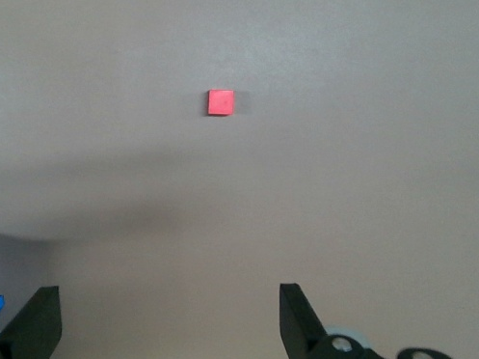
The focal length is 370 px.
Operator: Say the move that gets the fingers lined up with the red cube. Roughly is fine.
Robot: right 5 cm; up 9 cm
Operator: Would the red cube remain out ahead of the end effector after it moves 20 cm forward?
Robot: yes
